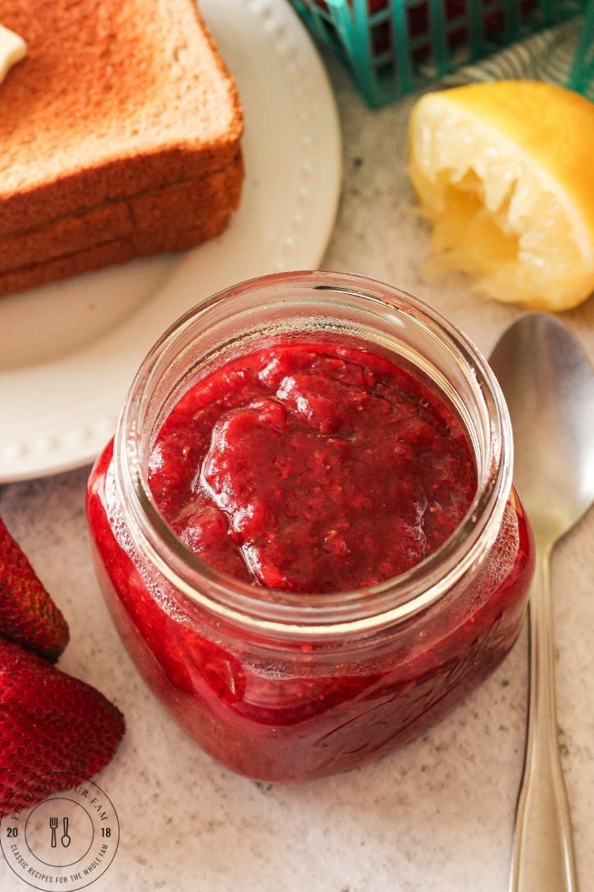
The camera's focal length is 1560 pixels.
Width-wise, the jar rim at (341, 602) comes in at 73 millimetres.
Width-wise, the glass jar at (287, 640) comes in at 90 millimetres.
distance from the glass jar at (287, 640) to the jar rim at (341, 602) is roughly 16 millimetres
